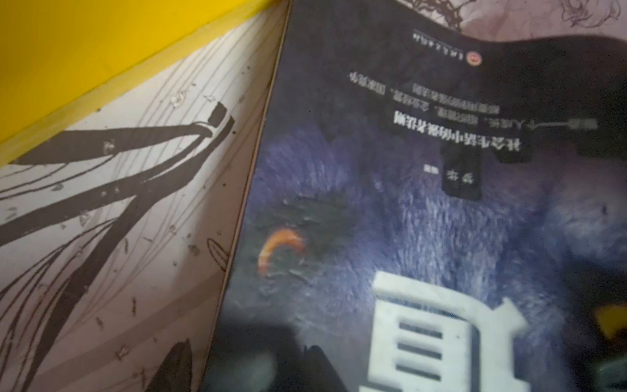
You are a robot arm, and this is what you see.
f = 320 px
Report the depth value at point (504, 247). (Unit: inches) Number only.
5.3

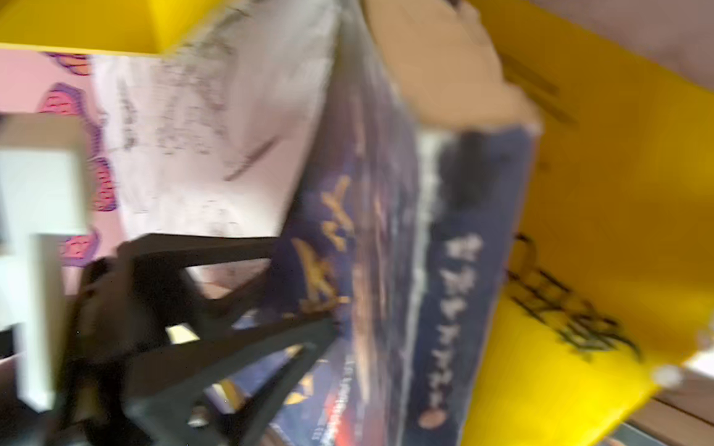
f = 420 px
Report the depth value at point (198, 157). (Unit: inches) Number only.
14.9

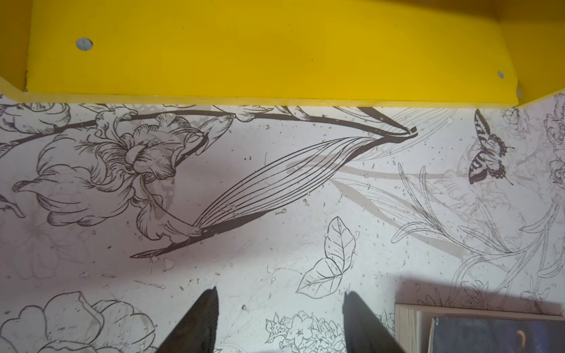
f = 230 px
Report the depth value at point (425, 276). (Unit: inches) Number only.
8.3

